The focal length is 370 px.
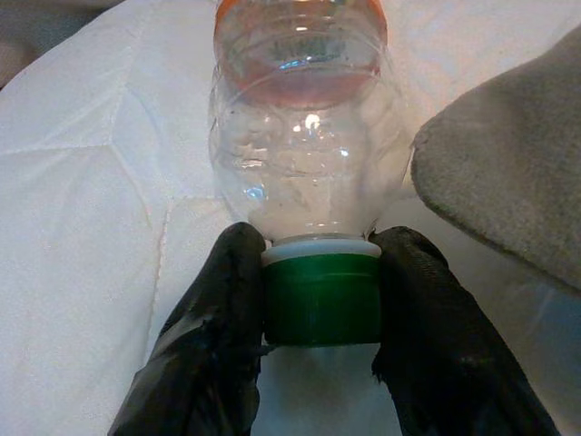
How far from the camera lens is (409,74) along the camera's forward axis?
0.443 feet

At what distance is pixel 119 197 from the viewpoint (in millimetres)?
125

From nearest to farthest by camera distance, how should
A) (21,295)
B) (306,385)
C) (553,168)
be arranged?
(553,168) < (306,385) < (21,295)

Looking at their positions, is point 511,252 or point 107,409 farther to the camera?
point 107,409

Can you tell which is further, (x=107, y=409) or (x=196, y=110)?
(x=196, y=110)

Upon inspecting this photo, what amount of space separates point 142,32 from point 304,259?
0.446 feet

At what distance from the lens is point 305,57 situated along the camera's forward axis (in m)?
0.108

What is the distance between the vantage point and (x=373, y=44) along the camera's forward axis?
0.122 m

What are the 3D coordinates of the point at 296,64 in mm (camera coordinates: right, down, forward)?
(2, -44, 108)

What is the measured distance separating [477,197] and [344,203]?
35 mm

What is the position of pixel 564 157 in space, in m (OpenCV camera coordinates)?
(0.048, -0.010, 0.065)

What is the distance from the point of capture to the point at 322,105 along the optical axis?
10.9 centimetres

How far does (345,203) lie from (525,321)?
0.193 feet

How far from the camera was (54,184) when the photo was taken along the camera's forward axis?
129 millimetres

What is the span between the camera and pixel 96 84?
0.149 meters

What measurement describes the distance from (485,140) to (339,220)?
0.130 ft

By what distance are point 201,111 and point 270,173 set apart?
48 mm

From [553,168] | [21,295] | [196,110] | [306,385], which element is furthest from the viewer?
[196,110]

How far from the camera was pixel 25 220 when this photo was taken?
124 mm

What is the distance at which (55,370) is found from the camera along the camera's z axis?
0.348ft

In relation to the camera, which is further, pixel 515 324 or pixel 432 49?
pixel 432 49

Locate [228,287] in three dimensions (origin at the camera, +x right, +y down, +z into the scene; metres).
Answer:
(-0.012, 0.014, 0.071)

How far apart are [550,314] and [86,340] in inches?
5.17
